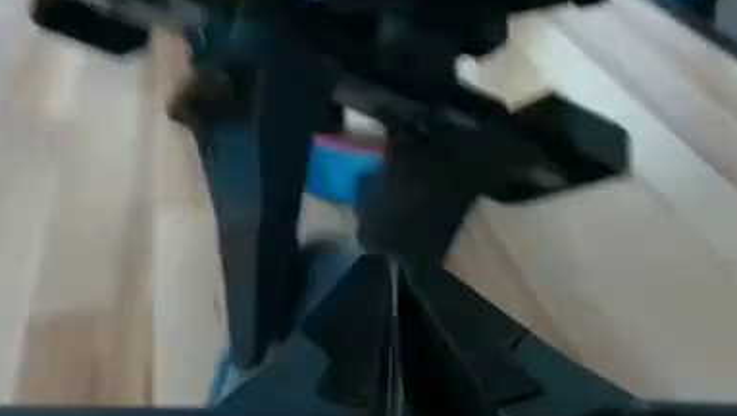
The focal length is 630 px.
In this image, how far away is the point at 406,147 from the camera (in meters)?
0.197

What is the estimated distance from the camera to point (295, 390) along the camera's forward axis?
0.061m

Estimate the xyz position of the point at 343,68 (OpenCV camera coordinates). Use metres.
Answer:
(-0.007, -0.037, 0.161)

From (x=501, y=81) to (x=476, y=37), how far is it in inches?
7.75

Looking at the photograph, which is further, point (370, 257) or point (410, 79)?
point (410, 79)

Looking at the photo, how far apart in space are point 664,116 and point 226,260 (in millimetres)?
284

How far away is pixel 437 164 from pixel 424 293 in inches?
3.91

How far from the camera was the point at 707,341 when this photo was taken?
23.2 cm

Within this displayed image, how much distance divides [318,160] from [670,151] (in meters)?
0.187

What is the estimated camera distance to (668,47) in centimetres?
42.0

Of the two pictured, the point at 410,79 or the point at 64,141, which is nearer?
the point at 410,79

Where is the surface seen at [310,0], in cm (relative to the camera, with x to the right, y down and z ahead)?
(-1.5, -5.4, 15.9)

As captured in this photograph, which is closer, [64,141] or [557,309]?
[557,309]

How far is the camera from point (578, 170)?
0.675ft

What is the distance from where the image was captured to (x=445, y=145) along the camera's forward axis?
0.185m

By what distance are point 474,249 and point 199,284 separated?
111 mm

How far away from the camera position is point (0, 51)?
0.364m

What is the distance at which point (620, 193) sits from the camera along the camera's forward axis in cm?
29.4

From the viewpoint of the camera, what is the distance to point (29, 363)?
205mm

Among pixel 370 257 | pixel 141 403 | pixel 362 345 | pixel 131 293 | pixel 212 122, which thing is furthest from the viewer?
pixel 131 293

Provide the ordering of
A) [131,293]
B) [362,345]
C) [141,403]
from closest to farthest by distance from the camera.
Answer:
[362,345] → [141,403] → [131,293]

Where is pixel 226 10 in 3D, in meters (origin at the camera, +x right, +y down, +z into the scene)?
(-0.035, -0.049, 0.151)

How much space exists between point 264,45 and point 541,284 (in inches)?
6.06
